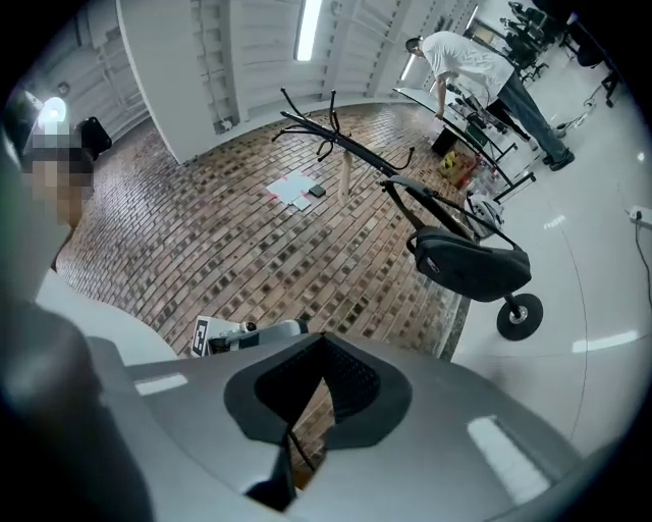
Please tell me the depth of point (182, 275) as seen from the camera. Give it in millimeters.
652 millimeters

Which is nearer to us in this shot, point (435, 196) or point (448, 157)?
point (435, 196)

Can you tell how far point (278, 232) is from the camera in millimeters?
837 millimeters

